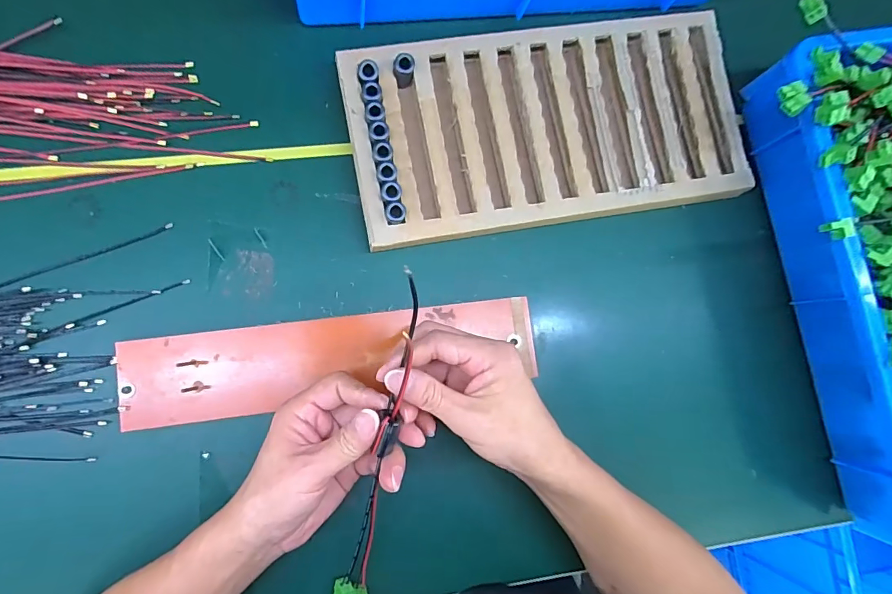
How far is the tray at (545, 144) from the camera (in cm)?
41.1
